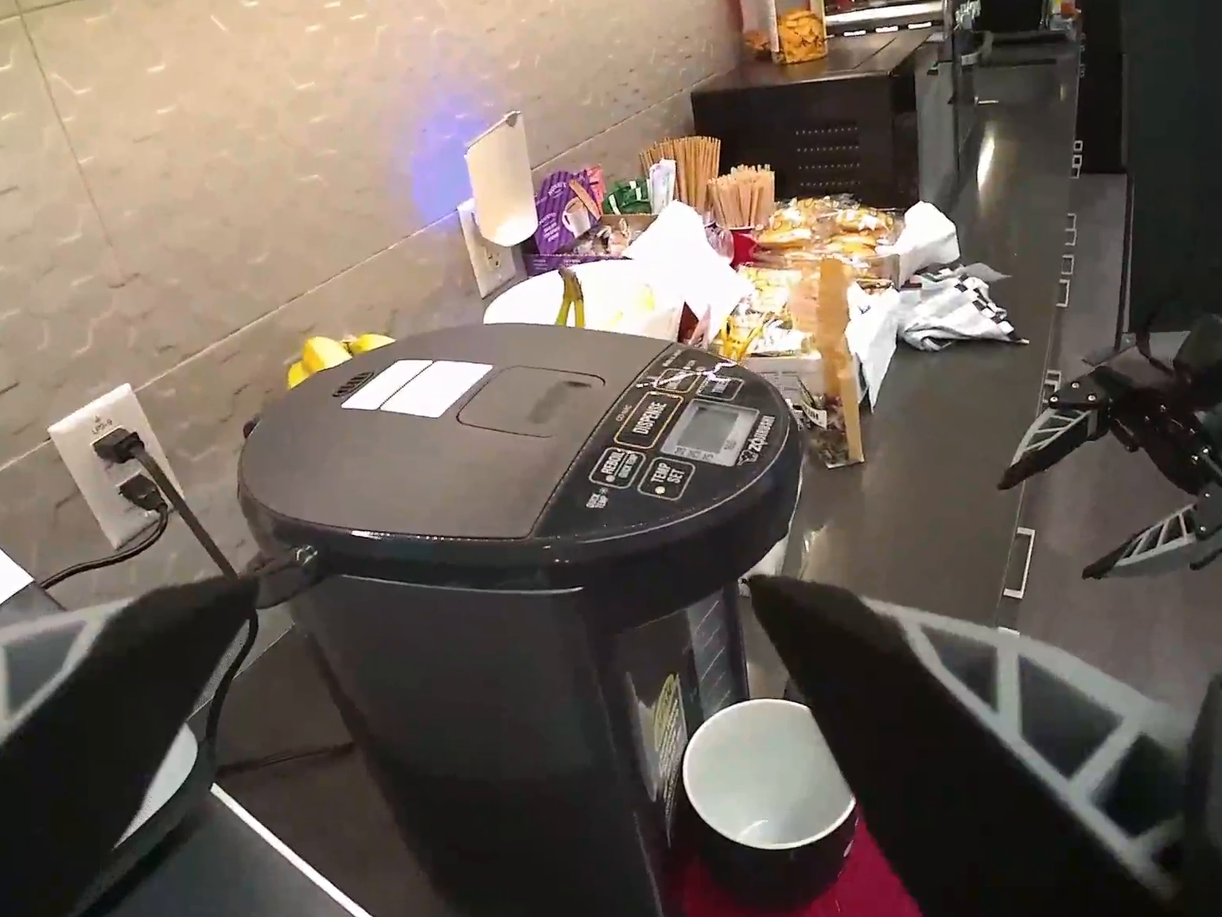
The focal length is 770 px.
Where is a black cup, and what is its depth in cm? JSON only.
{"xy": [766, 793], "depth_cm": 44.9}
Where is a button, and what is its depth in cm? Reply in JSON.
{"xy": [667, 480], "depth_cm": 30.6}
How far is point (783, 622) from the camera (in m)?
0.10
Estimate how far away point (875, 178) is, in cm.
113.7
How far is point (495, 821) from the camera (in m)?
0.40
